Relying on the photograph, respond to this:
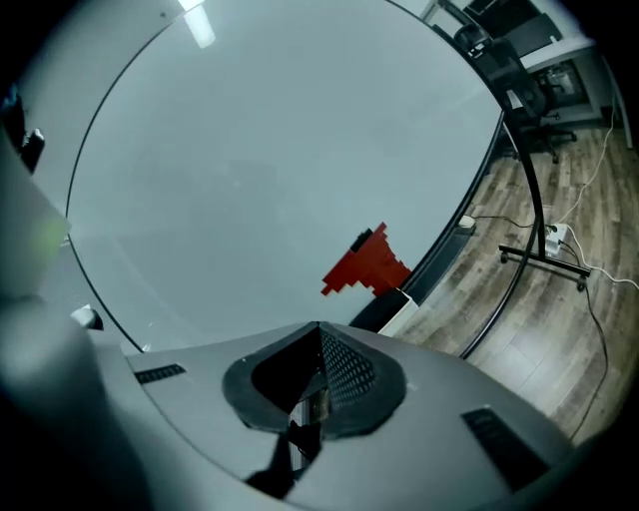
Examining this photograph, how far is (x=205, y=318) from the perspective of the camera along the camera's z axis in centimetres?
18.4

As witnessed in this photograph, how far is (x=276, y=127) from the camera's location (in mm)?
142

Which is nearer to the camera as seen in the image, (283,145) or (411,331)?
(283,145)

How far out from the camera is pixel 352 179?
162mm

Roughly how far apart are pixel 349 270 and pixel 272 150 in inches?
6.76

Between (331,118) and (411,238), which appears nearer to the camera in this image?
(331,118)

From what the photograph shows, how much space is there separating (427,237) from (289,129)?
0.228 m

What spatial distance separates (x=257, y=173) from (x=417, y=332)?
1.115m

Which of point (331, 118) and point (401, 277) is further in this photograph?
point (401, 277)

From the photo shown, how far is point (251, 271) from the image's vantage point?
17.5 centimetres

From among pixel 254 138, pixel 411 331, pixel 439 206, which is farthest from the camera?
pixel 411 331

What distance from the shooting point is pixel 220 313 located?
0.184 meters

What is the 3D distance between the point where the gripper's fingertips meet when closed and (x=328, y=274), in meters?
0.084

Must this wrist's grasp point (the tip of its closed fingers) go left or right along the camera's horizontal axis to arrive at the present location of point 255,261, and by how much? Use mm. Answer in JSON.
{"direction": "left", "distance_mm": 71}

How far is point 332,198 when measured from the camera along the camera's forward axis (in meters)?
0.165

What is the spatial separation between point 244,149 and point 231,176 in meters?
0.035

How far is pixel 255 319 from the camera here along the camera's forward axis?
19.1 centimetres

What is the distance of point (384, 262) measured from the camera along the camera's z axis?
18.9 cm

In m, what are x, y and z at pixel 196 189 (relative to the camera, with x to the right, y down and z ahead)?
(-0.154, -0.080, 0.149)

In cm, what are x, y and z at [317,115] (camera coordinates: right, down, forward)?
(-0.3, -16.3, 14.2)

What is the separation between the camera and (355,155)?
15.6 cm

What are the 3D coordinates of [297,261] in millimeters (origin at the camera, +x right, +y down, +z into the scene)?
(-27, 11, 177)

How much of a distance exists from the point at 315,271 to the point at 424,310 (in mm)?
1031

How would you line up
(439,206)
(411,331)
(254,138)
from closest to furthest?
(254,138) < (439,206) < (411,331)

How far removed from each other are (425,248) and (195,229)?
314mm

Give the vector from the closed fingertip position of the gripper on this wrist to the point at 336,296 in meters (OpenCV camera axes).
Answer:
(0.029, 0.005, 0.087)

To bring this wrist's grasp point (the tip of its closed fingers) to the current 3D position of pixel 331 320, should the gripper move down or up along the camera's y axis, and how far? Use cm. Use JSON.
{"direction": "down", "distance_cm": 4.3}
